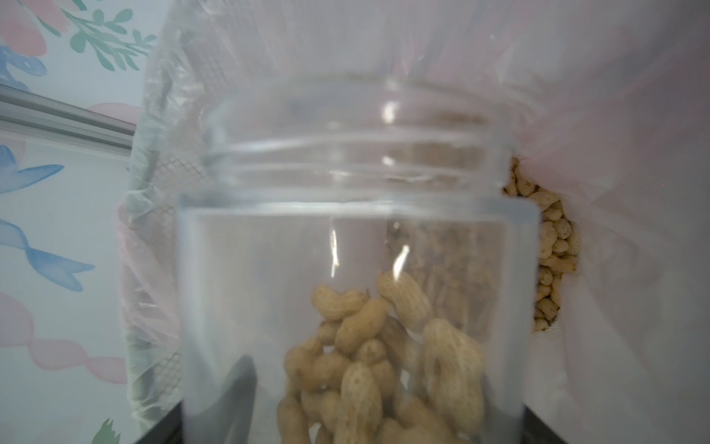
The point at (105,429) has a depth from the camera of 0.244m.
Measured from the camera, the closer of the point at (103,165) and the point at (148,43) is the point at (148,43).
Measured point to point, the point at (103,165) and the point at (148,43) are 0.168m apart.
